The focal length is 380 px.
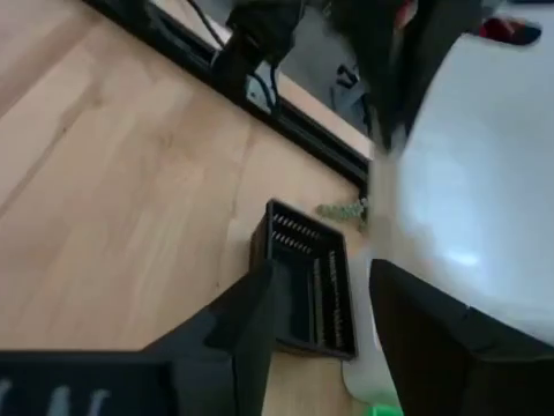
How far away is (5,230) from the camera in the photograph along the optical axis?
0.912 feet

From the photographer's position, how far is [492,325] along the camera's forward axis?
0.216ft

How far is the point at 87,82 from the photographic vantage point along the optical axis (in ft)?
1.31

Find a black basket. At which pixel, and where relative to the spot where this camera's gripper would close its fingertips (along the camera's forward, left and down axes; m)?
[308,290], offset (0.325, -0.024, 0.076)

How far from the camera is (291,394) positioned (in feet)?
1.15

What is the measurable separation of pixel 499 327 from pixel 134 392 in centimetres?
6.0

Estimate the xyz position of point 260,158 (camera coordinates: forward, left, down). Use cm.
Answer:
(51.4, 2.3, -6.7)

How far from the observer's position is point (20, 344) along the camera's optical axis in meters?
0.25

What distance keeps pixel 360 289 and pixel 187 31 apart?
422 millimetres

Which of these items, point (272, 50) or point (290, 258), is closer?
point (290, 258)

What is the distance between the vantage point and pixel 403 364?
0.08m

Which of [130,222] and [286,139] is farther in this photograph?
[286,139]

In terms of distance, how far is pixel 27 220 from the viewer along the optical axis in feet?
0.95

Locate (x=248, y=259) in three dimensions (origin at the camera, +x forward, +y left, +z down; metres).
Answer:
(0.407, 0.030, 0.055)

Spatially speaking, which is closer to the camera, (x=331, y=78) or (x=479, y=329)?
(x=479, y=329)

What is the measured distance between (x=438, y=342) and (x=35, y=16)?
496mm

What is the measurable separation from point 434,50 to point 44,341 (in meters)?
0.29

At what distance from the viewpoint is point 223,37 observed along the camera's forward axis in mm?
571
